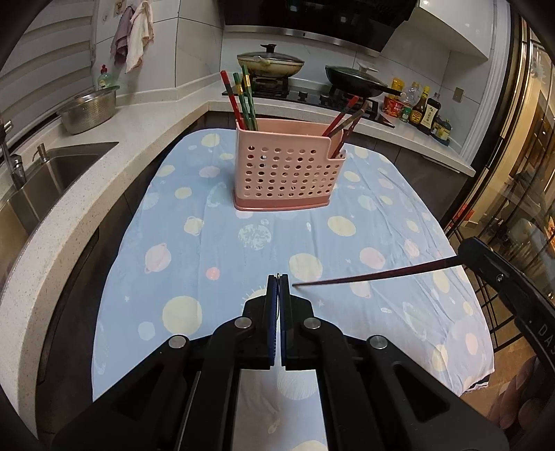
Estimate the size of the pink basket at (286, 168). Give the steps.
True size: about 16.0 cm
Opposite edges: (287, 210), (292, 120)
Apparent size = sqrt((292 - 287)^2 + (210 - 120)^2) = 90 px
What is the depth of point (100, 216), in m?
0.267
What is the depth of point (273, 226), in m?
0.353
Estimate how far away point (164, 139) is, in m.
0.447
